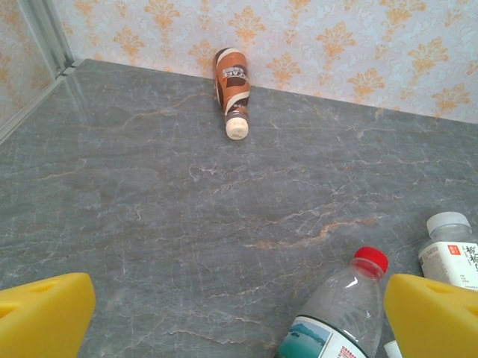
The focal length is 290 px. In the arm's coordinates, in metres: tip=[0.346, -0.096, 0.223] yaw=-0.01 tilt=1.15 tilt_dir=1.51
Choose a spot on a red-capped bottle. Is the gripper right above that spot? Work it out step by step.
Red-capped bottle: at (340, 306)
Spot straight below the gripper: below the image
Gap right in the image ≈ 0.103 m
Gap up in the image ≈ 0.043 m
Image right, in the arm's axes = (cos(yaw), sin(yaw)) = (cos(-0.01), sin(-0.01)) = (1.000, -0.010)
Image up, in the arm's axes = (-sin(yaw), cos(yaw)) = (0.010, 1.000)
Move = gap right × image right + gap up × image up = 0.103 × (1.000, -0.010) + 0.043 × (0.010, 1.000) = (0.103, 0.042) m
Goal = tip + move = (0.346, -0.096) + (0.103, 0.042) = (0.449, -0.054) m
Length of the move = √(0.103² + 0.042²) = 0.111 m
Lined up (within 0.02 m)? 0.111 ≥ 0.02, so no
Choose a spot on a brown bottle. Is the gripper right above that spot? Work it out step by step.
Brown bottle: at (231, 86)
Spot straight below the gripper: below the image
Gap right in the image ≈ 0.005 m
Gap up in the image ≈ 0.360 m
Image right, in the arm's axes = (cos(yaw), sin(yaw)) = (cos(-0.01), sin(-0.01)) = (1.000, -0.010)
Image up, in the arm's axes = (-sin(yaw), cos(yaw)) = (0.010, 1.000)
Move = gap right × image right + gap up × image up = 0.005 × (1.000, -0.010) + 0.360 × (0.010, 1.000) = (0.009, 0.360) m
Goal = tip + move = (0.346, -0.096) + (0.009, 0.360) = (0.355, 0.264) m
Length of the move = √(0.009² + 0.360²) = 0.360 m
Lined up (within 0.02 m)? 0.360 ≥ 0.02, so no
